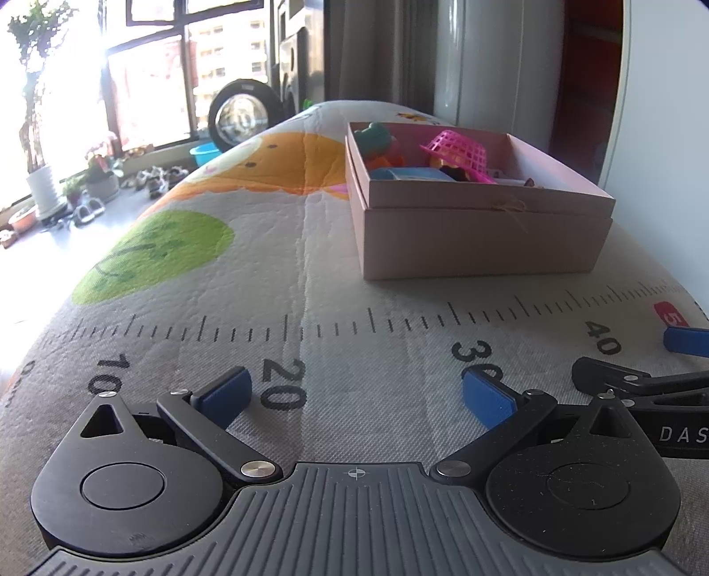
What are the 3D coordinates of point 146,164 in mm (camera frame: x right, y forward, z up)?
(-1612, 2026, 975)

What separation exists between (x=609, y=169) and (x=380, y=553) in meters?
0.764

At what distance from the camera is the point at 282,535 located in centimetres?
4.3

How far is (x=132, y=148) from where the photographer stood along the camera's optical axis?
6.692 ft

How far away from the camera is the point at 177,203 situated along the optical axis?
30.8cm

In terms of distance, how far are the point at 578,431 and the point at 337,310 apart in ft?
0.493

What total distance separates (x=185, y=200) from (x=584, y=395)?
0.378 m

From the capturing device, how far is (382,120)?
1.699 ft

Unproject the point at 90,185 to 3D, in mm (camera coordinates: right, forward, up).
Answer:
(-1928, 1726, 769)

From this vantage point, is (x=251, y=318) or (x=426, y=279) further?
(x=426, y=279)

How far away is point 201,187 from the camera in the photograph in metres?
0.334

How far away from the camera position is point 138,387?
0.463 feet

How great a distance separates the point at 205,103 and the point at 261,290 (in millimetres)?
2591

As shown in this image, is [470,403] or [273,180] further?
[273,180]

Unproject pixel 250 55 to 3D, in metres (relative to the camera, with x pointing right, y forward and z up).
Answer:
(-0.793, 1.916, 1.759)

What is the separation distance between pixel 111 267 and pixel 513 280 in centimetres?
32.1

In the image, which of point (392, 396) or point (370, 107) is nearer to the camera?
point (392, 396)

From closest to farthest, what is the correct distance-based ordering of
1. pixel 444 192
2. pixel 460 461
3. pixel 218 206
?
pixel 460 461, pixel 444 192, pixel 218 206

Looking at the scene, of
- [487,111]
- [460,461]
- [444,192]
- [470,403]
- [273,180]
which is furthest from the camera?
[487,111]

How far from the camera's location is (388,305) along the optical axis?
0.657ft

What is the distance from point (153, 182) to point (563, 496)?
2387mm

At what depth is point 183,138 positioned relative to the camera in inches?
84.68

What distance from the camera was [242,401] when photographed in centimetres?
12.7
